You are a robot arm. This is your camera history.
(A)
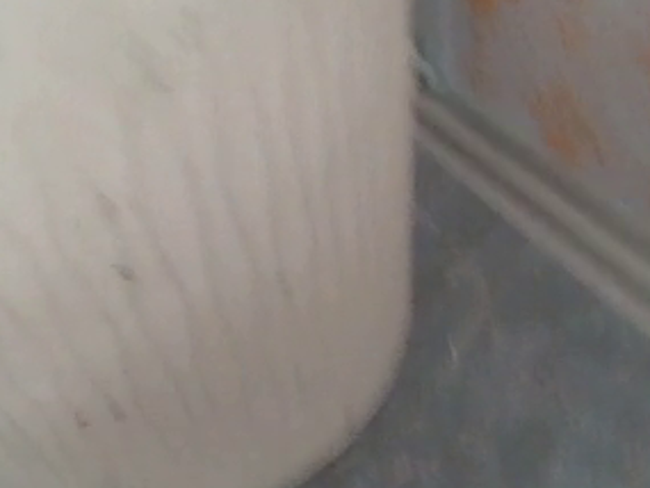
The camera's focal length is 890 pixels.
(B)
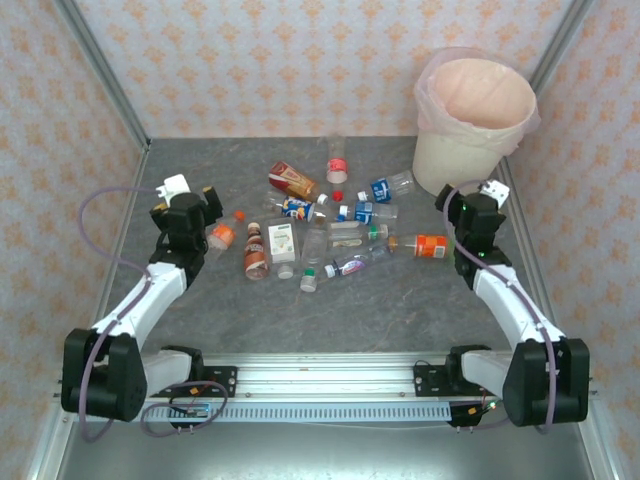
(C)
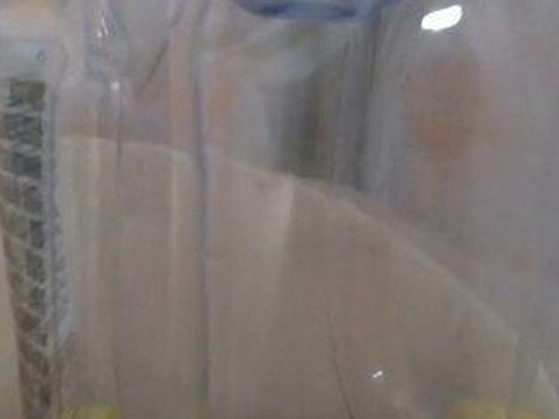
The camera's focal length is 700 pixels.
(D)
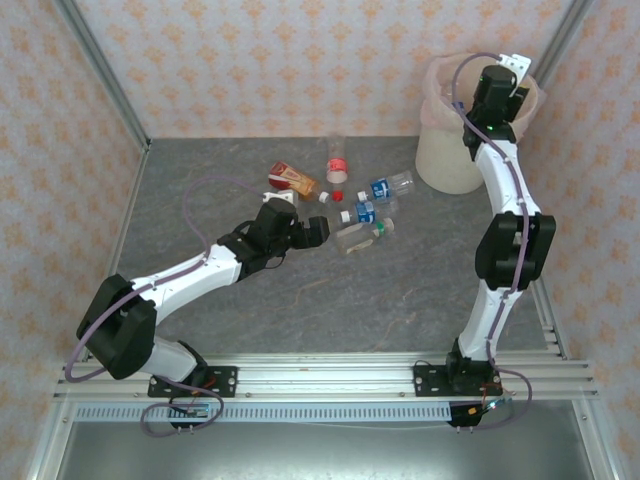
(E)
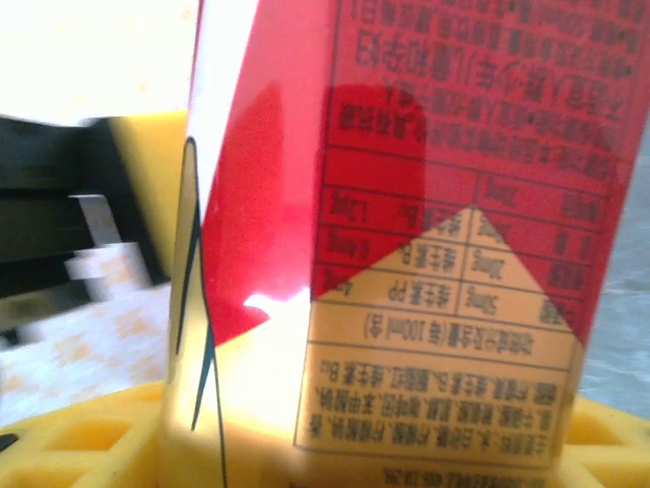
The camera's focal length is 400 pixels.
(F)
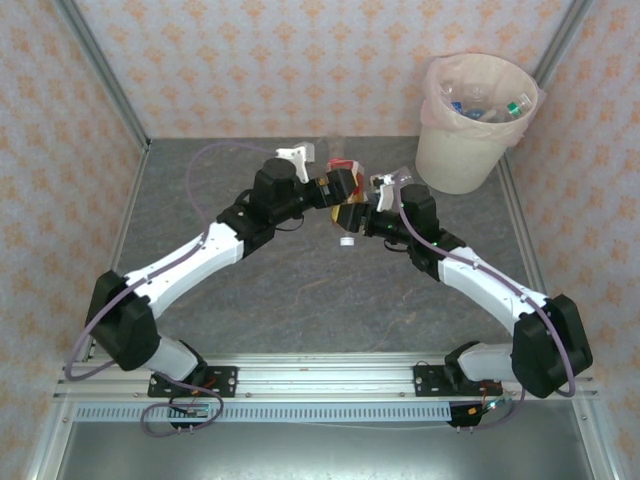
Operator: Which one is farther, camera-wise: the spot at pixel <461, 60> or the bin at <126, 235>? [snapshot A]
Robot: the spot at pixel <461, 60>
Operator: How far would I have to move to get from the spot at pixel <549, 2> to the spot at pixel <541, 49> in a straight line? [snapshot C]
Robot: 16mm
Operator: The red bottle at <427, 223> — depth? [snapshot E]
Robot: 48mm
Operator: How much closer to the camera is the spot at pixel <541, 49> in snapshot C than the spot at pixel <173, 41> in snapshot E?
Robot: 414mm
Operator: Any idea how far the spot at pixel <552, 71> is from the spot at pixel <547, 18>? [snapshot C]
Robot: 18mm
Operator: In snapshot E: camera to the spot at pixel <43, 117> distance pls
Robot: 569mm
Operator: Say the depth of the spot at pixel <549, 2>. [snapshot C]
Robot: 232mm
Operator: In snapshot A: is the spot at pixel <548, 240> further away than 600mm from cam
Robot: no
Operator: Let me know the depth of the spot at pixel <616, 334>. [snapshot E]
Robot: 246mm
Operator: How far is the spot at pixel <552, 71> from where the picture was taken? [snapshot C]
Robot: 234mm
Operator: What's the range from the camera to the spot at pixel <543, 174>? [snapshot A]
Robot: 447mm
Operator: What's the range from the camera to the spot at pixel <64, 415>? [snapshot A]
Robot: 254mm
